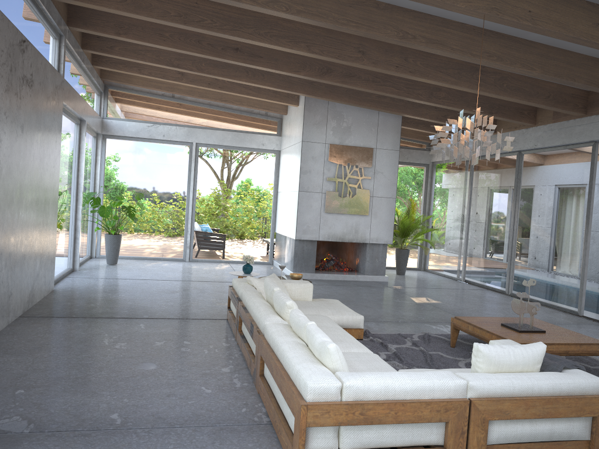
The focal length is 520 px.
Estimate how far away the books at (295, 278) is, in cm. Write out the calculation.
Opposite edges: (281, 276), (302, 277)
Actual size: about 28.4 cm
Size in pixels = sqrt((302 - 281)^2 + (277 - 276)^2) = 21 px
Distance from the camera = focal length * actual size / size in pixels = 520 * 28.4 / 21 = 703.2 cm
